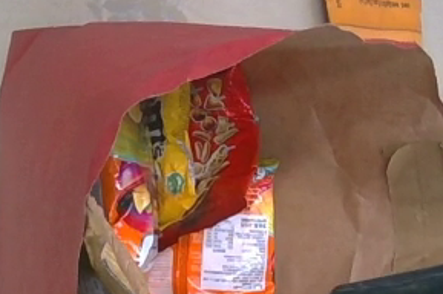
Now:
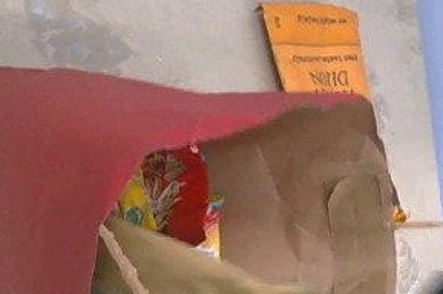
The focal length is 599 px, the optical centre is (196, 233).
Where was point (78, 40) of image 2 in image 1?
[135, 6]
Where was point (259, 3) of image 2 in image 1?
out of view
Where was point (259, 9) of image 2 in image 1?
out of view
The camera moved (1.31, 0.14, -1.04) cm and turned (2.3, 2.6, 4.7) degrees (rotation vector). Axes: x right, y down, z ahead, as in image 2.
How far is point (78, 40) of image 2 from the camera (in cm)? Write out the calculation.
Same point in image 1: (135, 6)
Lens distortion: small
Without the rotation = (135, 6) rotated by (-2.3, -2.6, -4.7) degrees = (91, 39)
Shift in x = 91 - 78 = 13 px
Pixels from centre = 91 - 196 = -105 px
Depth = (focal length × move right - pixels from centre × move ahead) / shift = (599 × 1.31 - (-105) × (-1.04)) / 13 = (784.69 - 109.2) / 13 = 675.49 / 13 = 52.0 cm
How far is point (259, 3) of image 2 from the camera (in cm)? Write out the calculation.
Same point in image 1: out of view, so can't triangulate
Estimated depth ≈ 66.6 cm
